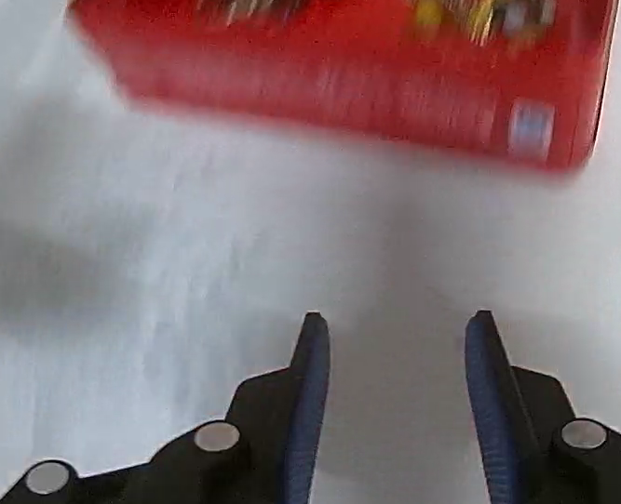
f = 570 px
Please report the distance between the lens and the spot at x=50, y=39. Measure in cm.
From where the picture was taken, the spot at x=50, y=39 is about 36.6 centimetres away.
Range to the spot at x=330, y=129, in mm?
In this image, the depth of the spot at x=330, y=129 is roughly 241 millimetres.
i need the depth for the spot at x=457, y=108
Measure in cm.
In camera coordinates, the spot at x=457, y=108 has a depth of 19.3 centimetres.
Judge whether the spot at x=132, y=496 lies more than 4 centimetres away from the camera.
Yes
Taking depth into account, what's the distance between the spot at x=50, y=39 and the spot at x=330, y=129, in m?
The direct distance between the spot at x=50, y=39 and the spot at x=330, y=129 works out to 0.256 metres.
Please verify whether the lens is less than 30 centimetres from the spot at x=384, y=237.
Yes
